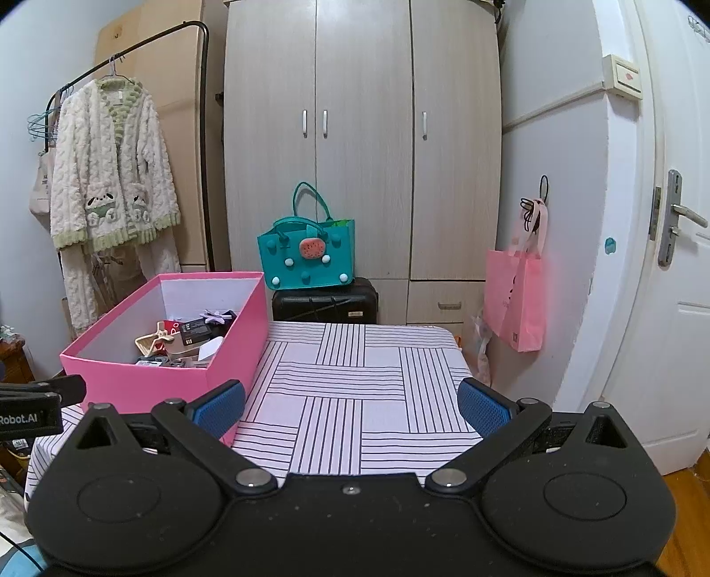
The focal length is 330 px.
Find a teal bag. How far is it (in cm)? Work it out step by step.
Position in the image: (304, 253)
Endpoints: (257, 238), (354, 231)
Apparent span = √((354 - 257)² + (238 - 231)²) = 97 px
True span ≈ 32.0 cm
Depth = focal length · true span / apparent span = 330 · 32.0 / 97 = 108.9 cm
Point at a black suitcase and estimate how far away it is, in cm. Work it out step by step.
Position in the image: (351, 303)
Endpoints: (272, 298), (377, 301)
Apparent span = √((377 - 272)² + (301 - 298)²) = 105 px
True span ≈ 35.7 cm
Depth = focal length · true span / apparent span = 330 · 35.7 / 105 = 112.2 cm
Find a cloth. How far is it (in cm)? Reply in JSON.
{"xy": [341, 399], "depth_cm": 41.6}
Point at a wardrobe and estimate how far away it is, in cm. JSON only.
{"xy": [371, 100], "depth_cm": 103.3}
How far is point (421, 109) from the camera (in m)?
1.041
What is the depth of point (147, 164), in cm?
105.2
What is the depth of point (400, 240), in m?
1.242
